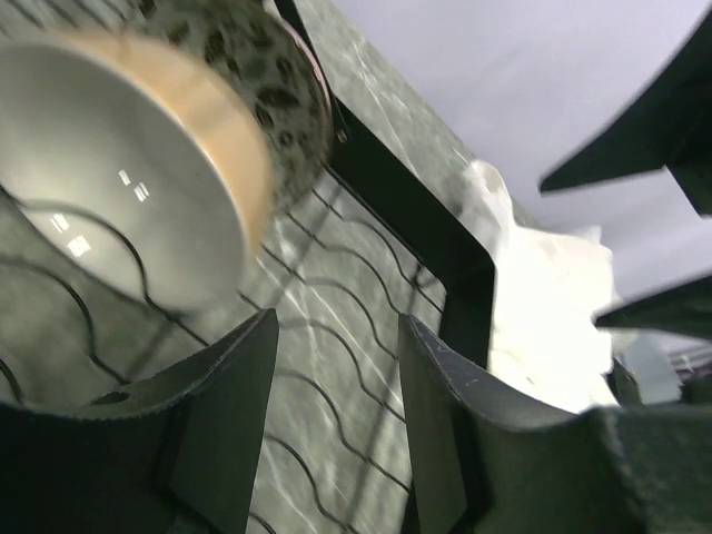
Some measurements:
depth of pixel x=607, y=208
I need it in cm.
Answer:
64.3cm
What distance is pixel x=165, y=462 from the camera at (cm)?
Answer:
6.4cm
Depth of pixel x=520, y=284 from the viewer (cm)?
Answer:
48.6cm
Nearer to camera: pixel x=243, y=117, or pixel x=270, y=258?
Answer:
Pixel x=243, y=117
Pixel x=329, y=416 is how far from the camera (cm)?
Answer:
26.4cm
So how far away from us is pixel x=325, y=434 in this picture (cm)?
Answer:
25.7cm
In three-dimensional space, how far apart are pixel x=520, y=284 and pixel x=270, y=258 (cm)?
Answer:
31.4cm
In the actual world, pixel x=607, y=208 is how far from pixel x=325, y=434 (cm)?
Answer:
58.3cm
